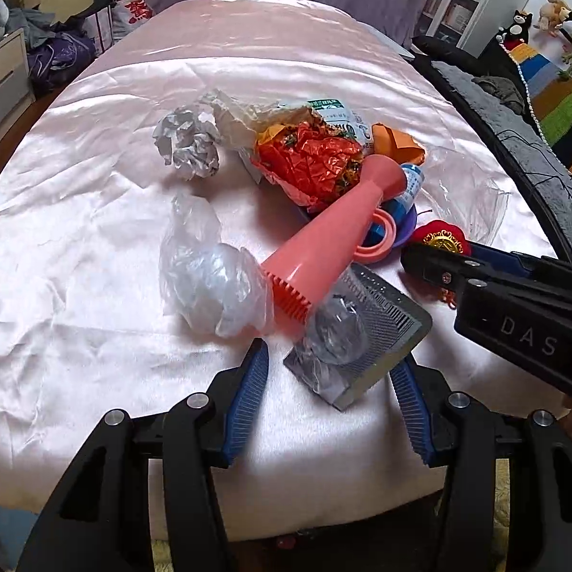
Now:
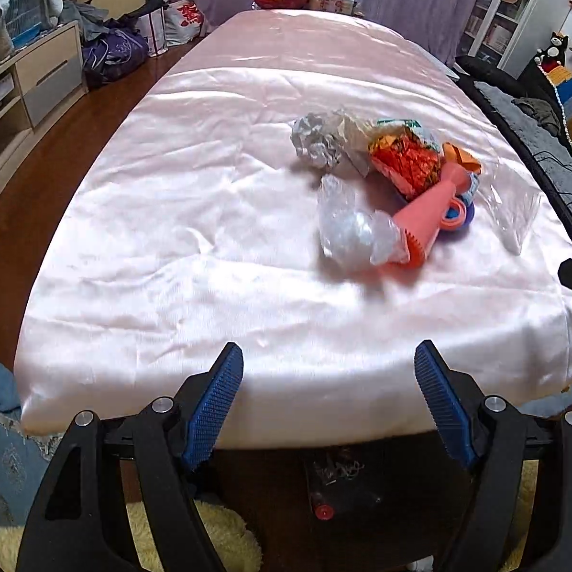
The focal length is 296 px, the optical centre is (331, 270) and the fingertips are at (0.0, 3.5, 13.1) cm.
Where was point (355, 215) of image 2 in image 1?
[210, 254]
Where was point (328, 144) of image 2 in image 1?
[197, 146]
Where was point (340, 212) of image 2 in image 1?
[187, 250]
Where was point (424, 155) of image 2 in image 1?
[334, 147]
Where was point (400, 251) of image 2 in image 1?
[259, 313]
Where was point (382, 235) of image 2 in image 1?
[230, 289]
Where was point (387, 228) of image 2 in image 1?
[233, 279]
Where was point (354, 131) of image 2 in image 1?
[229, 123]
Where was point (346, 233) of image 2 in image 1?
[193, 283]
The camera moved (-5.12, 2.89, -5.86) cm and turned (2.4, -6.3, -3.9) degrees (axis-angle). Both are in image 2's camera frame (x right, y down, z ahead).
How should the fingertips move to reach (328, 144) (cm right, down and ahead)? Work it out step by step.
Same point in image 1: (197, 146)
Lens distortion: too large to triangulate
Estimated depth ≈ 20.9 cm
Right of the camera ≈ -0.2 cm
Down from the camera ≈ -9.5 cm
From the fingertips = (right, down, depth) - fingertips = (-0.2, -9.5, 20.9) - (0.0, 3.5, 13.1) = (-0.2, -13.0, 7.8) cm
Would the fingertips close on that exact spot? no
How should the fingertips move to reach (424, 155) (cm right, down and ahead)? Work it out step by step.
Same point in image 1: (334, 147)
Lens distortion: too large to triangulate
Estimated depth ≈ 20.9 cm
Right of the camera ≈ 7.3 cm
Down from the camera ≈ -8.9 cm
From the fingertips = (right, down, depth) - fingertips = (7.3, -8.9, 20.9) - (0.0, 3.5, 13.1) = (7.3, -12.4, 7.8) cm
Would the fingertips close on that exact spot? no
